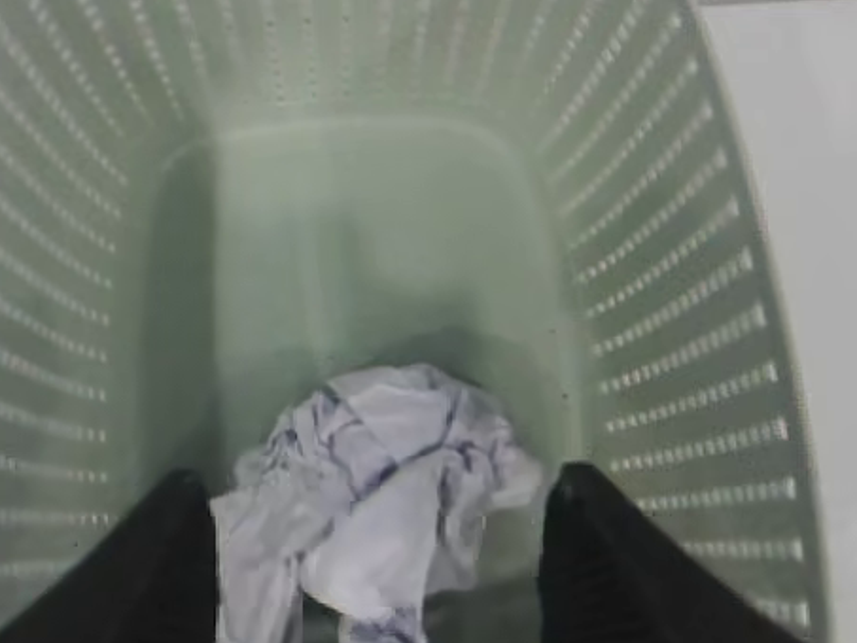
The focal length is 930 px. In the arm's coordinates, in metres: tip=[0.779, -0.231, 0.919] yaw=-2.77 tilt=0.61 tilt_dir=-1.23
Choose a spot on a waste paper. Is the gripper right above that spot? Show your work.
Waste paper: at (362, 534)
Where the gripper would land: (358, 485)
Error right in the image: about 0.001 m
Error up in the image: about -0.010 m
Image right, in the arm's axes = (cos(yaw), sin(yaw)) = (cos(-2.77), sin(-2.77)) = (-0.932, -0.363)
Image up, in the arm's axes = (-sin(yaw), cos(yaw)) = (0.363, -0.932)
Move = error right * image right + error up * image up = 0.001 * (-0.932, -0.363) + (-0.010) * (0.363, -0.932) = (-0.005, 0.009) m
Goal = tip + move = (0.779, -0.231) + (-0.005, 0.009) = (0.774, -0.222) m
Length of the move = sqrt((-0.005)^2 + 0.009^2) = 0.010 m
Lined up (within 0.02 m)? 0.010 < 0.02, so yes
